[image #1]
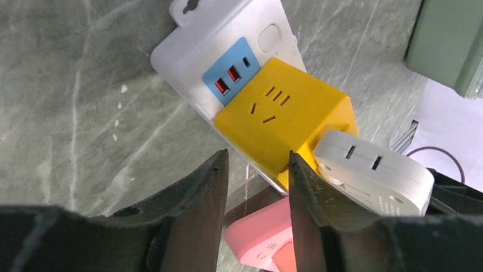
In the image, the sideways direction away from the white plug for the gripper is left.
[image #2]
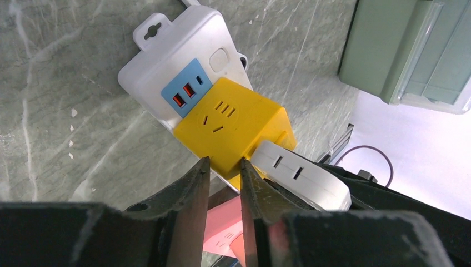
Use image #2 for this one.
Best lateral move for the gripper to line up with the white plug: right.
